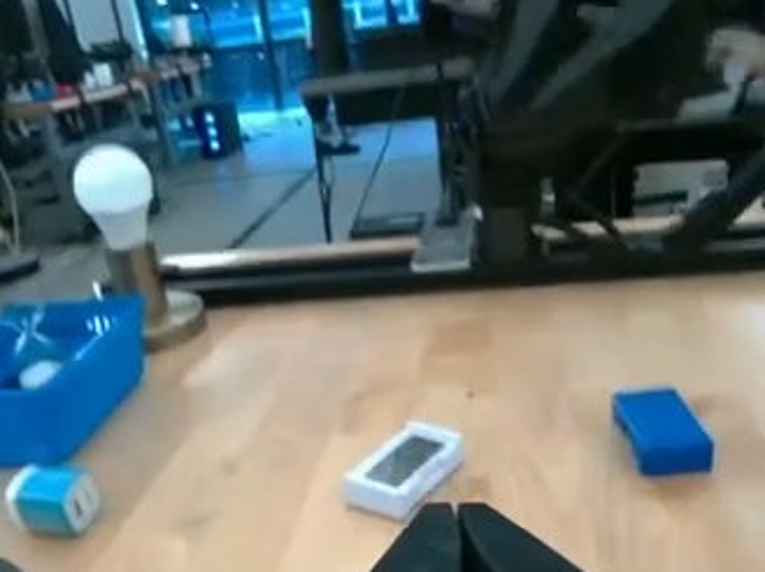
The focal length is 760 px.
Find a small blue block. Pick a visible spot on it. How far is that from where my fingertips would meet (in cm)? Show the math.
Where the fingertips would meet: pixel (447, 530), depth ≈ 11.0 cm
Small blue block: pixel (668, 438), depth ≈ 36.4 cm
Ahead = object depth - fingertip depth = 36.4 - 11.0 = 25.4 cm
Right of the fingertips ≈ 13.0 cm
Down from the fingertips ≈ 0.0 cm
Straight-line distance = √(ahead² + right² + down²) = √(25.4² + 13.0² + 0.0²) = 28.5 cm
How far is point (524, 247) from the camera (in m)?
0.617
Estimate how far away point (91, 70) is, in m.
4.362
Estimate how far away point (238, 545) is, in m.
0.357
